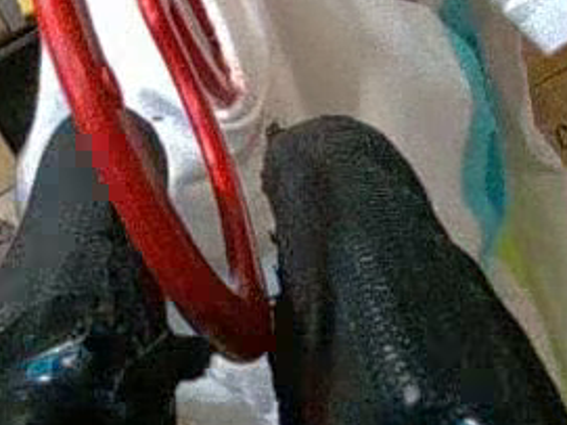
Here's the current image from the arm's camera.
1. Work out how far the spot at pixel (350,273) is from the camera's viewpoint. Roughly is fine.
It's about 7 cm away.
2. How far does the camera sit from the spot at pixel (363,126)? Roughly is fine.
I'd estimate 9 cm.
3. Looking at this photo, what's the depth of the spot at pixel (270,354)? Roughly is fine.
Close to 8 cm.
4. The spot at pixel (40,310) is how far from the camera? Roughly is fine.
6 cm, roughly.
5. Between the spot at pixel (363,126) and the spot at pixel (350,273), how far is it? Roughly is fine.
roughly 2 cm
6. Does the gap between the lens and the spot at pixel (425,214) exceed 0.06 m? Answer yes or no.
Yes
